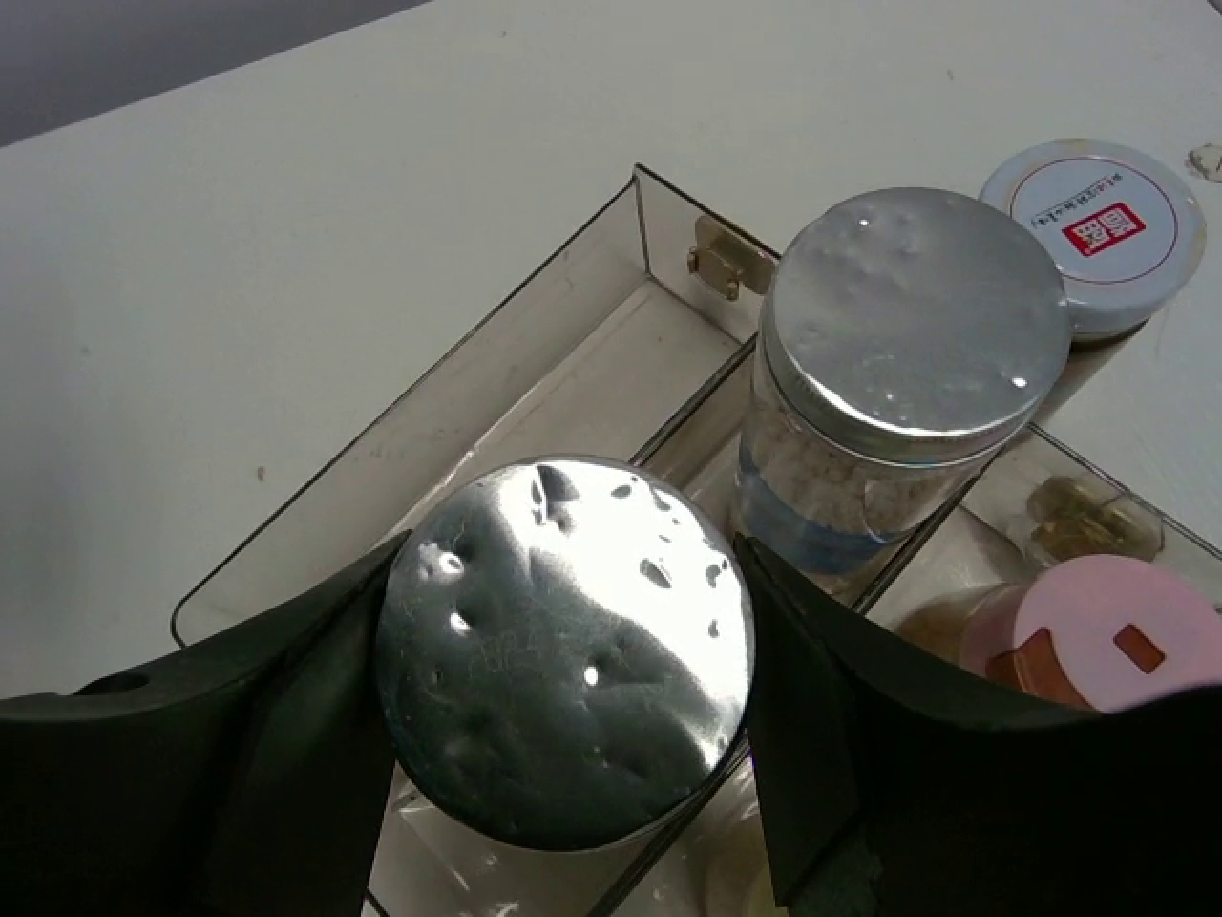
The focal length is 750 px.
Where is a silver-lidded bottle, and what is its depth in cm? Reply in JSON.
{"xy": [564, 650], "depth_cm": 10.0}
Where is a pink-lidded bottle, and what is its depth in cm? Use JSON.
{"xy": [1108, 660], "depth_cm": 15.4}
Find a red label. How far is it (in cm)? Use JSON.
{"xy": [1093, 214], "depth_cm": 21.2}
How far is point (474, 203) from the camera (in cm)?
35.9
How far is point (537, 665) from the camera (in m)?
0.099
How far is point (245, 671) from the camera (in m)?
0.079
